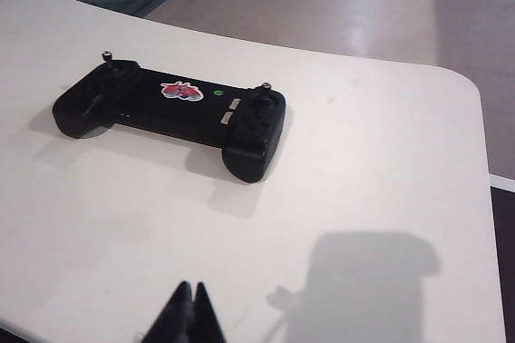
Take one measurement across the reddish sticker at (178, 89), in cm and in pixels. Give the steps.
Actual size ~ 4.3 cm
Opposite edges: (164, 87), (202, 93)
Size in pixels = sqrt((202 - 164)**2 + (93 - 87)**2) = 38 px
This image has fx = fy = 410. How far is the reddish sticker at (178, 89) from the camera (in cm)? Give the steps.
Depth = focal length * actual size / size in pixels = 410 * 4.3 / 38 = 46.4 cm
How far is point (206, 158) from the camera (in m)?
0.397
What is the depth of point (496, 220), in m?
0.586
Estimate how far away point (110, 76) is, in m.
0.436
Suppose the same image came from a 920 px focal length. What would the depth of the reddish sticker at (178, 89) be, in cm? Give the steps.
Depth = focal length * actual size / size in pixels = 920 * 4.3 / 38 = 104.1 cm
